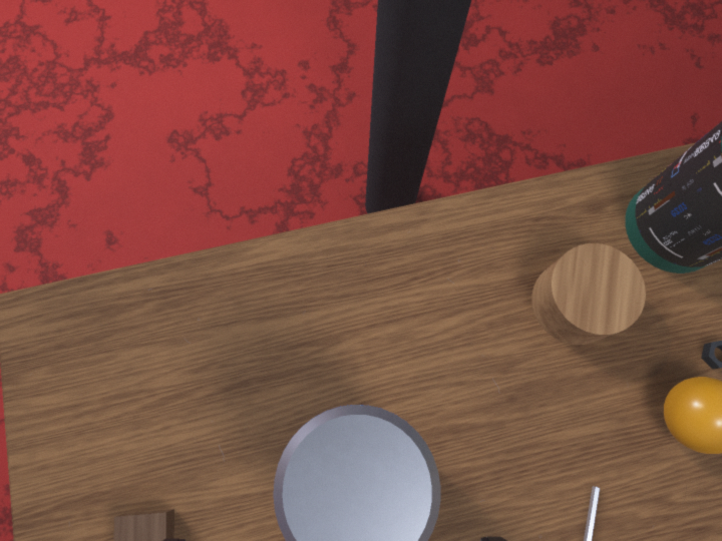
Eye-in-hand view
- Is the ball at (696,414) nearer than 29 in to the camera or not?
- Yes.
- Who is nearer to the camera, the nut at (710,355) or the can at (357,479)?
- The can, by the look of it.
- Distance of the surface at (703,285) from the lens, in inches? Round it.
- Around 15 in.
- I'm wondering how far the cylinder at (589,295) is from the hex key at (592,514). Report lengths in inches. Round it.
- Estimated: 5 in.
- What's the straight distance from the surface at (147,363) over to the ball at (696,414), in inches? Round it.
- Around 12 in, point to point.
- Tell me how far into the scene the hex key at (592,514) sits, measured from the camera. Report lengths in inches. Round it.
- Roughly 13 in from the viewpoint.
